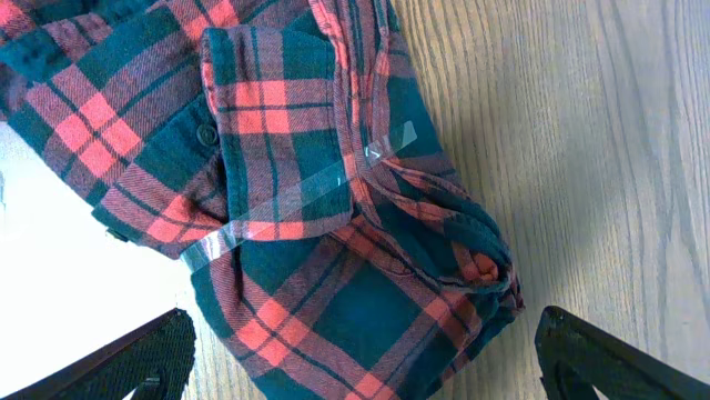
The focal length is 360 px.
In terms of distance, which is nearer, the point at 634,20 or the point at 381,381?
the point at 381,381

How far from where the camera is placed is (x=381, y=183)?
0.206 metres

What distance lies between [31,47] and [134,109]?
5.8 centimetres

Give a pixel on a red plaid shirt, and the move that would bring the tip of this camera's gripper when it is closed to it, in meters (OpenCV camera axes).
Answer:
(312, 189), offset (-0.023, -0.040, 0.095)

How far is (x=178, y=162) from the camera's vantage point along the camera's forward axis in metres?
0.171

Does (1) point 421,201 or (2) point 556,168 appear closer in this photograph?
(1) point 421,201

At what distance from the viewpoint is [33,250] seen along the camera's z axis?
20.1cm

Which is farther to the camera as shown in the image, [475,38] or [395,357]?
[475,38]

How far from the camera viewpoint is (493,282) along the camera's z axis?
0.223 metres

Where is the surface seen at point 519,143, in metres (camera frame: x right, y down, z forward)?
(0.133, -0.047, 0.295)

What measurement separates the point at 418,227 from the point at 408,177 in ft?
0.098

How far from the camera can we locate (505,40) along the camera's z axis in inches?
11.55

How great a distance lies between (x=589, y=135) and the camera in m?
0.317

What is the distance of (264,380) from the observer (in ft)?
0.606

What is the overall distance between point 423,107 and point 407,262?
0.096 metres

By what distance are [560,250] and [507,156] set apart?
0.310ft

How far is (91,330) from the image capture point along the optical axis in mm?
207

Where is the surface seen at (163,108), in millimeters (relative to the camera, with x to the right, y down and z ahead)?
(-91, -44, 169)
